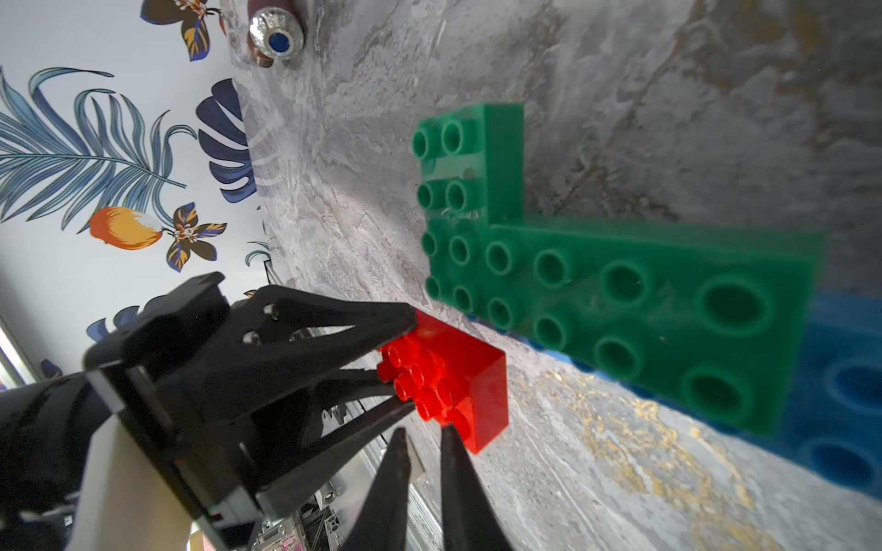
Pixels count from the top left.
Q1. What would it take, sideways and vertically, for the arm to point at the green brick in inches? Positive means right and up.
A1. [1.6, 2.4]

